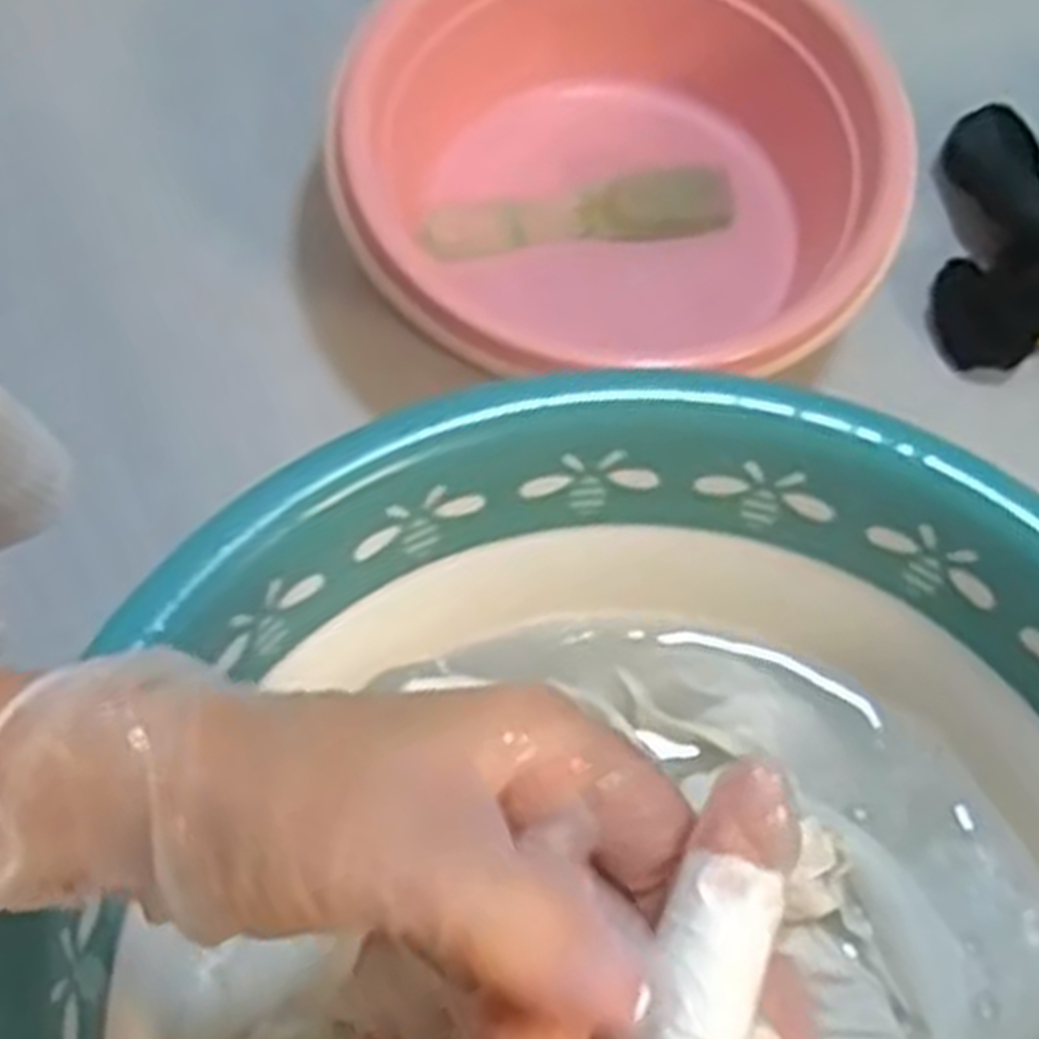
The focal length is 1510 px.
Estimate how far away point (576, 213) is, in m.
0.888
